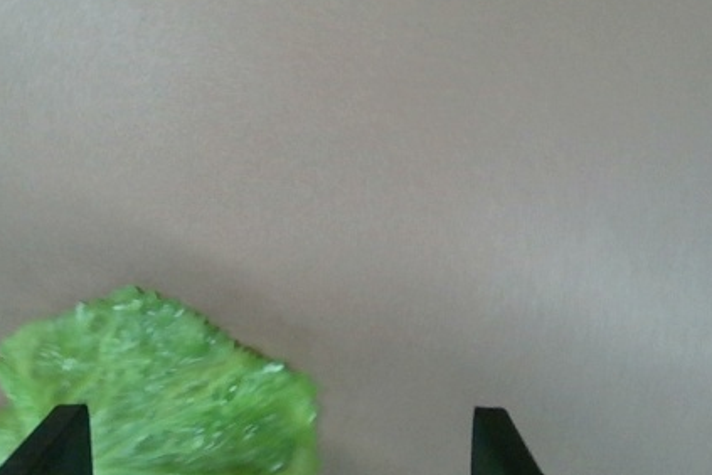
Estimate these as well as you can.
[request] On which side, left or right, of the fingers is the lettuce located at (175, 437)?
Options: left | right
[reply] left
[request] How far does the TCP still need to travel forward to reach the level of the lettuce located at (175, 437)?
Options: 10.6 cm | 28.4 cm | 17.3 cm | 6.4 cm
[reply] 6.4 cm
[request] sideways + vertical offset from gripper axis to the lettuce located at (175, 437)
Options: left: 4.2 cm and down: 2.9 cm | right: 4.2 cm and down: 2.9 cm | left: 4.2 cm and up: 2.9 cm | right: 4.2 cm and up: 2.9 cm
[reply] left: 4.2 cm and down: 2.9 cm
